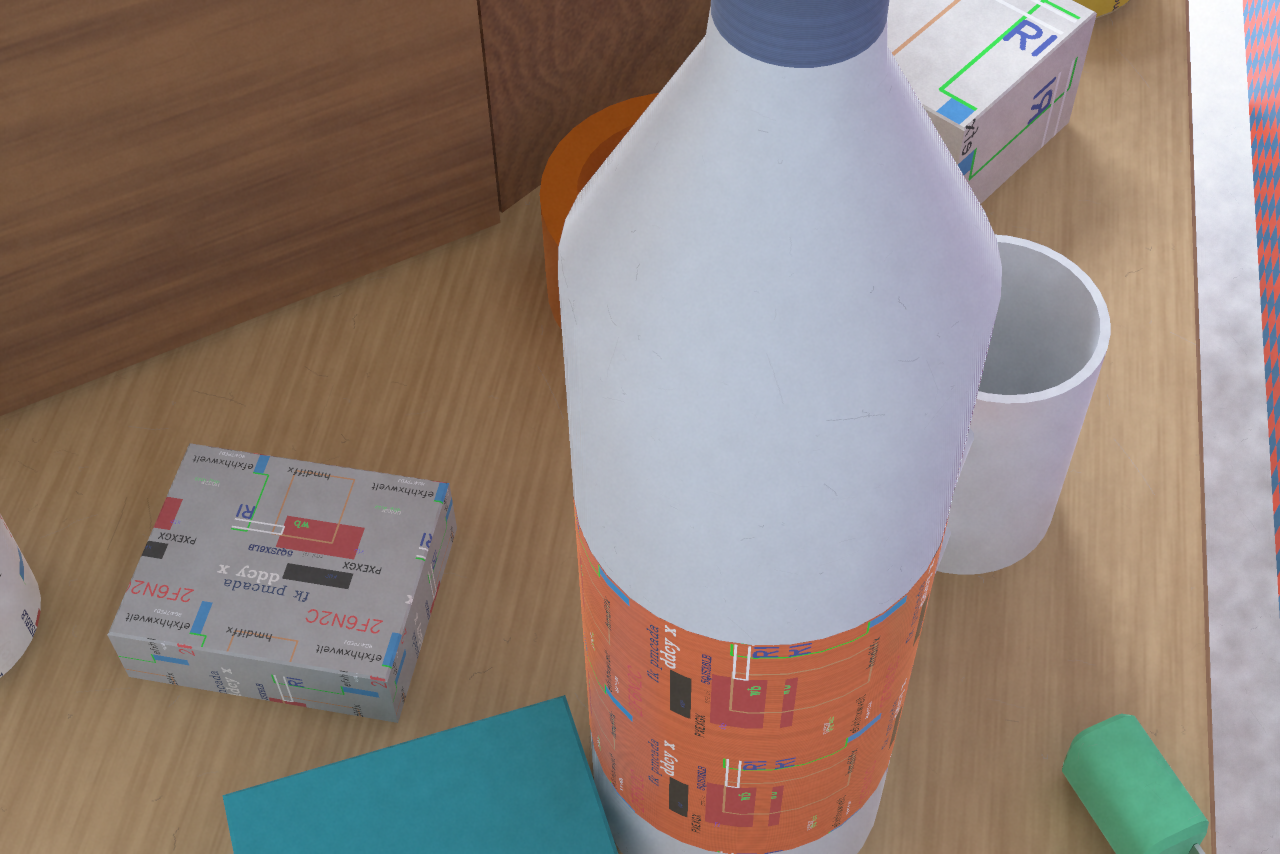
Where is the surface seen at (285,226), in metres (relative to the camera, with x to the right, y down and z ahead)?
(-0.125, -0.071, 0.611)

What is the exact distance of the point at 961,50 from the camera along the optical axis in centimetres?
64.0

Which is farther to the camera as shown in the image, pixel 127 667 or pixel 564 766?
pixel 127 667

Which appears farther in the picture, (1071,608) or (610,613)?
(1071,608)

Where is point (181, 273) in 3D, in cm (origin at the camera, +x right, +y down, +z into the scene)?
(-16.0, -5.3, 60.4)

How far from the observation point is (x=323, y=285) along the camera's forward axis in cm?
64.3

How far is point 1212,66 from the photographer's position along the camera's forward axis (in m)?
2.052

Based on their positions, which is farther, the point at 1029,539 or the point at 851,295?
the point at 1029,539

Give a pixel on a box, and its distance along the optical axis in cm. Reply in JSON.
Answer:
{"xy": [287, 582], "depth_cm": 53.9}

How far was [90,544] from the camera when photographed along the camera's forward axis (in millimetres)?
582

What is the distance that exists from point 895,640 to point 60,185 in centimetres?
31.2

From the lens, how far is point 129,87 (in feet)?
1.761

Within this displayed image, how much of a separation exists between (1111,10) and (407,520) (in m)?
0.385

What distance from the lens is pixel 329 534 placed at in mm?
550

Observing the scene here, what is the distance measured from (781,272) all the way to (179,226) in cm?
33.9

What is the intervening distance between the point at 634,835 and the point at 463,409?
18.3cm

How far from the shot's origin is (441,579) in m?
0.572

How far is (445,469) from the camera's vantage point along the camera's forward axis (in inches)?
23.60
